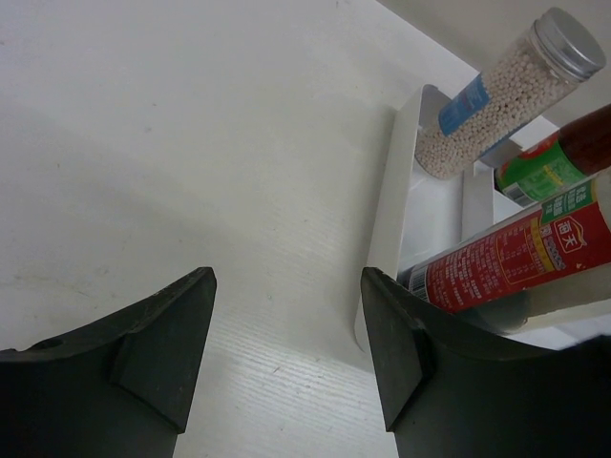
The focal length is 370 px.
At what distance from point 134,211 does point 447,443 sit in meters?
0.217

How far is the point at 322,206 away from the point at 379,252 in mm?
58

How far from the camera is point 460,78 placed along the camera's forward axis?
49.1 centimetres

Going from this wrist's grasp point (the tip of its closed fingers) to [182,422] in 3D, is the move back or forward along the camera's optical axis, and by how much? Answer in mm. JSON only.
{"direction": "back", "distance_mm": 38}

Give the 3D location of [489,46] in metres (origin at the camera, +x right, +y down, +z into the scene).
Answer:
(0.275, -0.271, 0.530)

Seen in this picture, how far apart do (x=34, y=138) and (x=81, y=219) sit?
61 mm

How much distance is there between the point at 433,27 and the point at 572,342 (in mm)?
445

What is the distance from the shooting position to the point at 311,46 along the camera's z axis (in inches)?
15.04

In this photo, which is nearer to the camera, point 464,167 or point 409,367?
point 409,367

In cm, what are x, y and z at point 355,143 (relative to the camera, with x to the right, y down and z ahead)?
(5.3, -8.4, 34.6)

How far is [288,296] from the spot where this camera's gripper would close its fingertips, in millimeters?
106

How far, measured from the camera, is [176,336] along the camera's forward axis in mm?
106

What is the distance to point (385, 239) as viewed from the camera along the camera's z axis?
0.278 meters

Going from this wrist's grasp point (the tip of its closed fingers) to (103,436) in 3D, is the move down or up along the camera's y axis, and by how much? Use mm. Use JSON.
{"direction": "down", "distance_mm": 22}

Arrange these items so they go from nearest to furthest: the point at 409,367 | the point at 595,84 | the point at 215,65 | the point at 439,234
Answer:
the point at 409,367
the point at 215,65
the point at 439,234
the point at 595,84

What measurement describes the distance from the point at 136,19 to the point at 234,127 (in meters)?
0.121

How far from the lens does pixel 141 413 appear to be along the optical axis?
0.274ft

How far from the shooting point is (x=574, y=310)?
187mm

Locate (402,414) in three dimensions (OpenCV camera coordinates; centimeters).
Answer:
(2.6, 4.4, 9.1)

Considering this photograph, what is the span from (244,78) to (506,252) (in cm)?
24.9

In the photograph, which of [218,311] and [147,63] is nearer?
[218,311]

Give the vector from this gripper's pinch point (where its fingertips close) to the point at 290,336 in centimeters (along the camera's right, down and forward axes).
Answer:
(0.0, 4.9, 9.2)

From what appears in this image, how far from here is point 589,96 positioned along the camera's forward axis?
21.45 inches

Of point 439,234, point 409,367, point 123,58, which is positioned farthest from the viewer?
point 439,234

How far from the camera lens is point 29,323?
186 millimetres

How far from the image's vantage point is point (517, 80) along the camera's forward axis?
0.914ft

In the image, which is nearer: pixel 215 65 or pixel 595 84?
pixel 215 65
